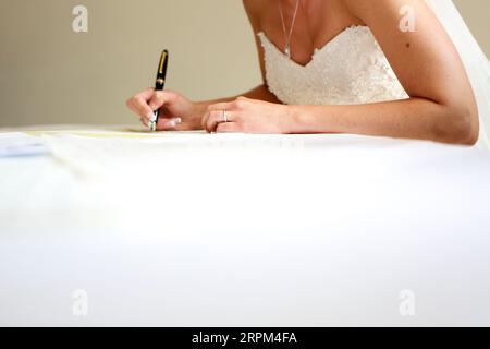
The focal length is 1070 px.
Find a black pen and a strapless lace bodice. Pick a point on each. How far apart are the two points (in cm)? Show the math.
Black pen: pixel (159, 85), depth ≈ 177.7 cm
Strapless lace bodice: pixel (333, 72), depth ≈ 175.1 cm
Offset across the image ≈ 28.8 cm
Depth offset = 177.7 - 175.1 = 2.6 cm
Distance = sqrt(offset across the image^2 + depth offset^2) = sqrt(28.8^2 + 2.6^2) = 28.9 cm
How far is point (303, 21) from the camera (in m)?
1.814
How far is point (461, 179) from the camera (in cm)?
112.8
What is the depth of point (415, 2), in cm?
144.8
